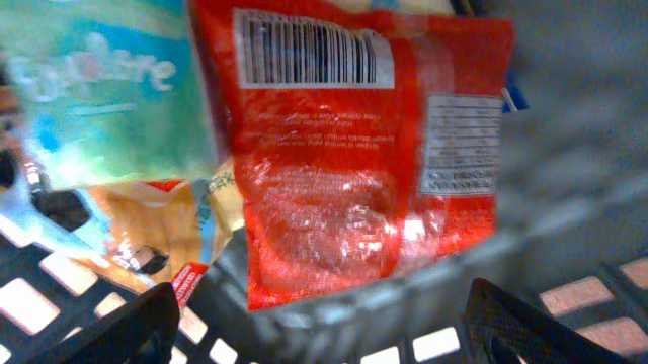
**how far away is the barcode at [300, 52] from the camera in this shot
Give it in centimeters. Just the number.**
9.0

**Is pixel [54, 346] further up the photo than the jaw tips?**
no

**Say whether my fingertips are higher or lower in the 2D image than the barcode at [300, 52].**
lower

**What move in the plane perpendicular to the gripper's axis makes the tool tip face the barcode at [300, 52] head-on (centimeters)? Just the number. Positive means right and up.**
[-0.6, 6.5]

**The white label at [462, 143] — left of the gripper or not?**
no

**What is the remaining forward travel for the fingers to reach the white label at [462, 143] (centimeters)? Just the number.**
2.8

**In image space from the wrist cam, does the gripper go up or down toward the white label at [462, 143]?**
up

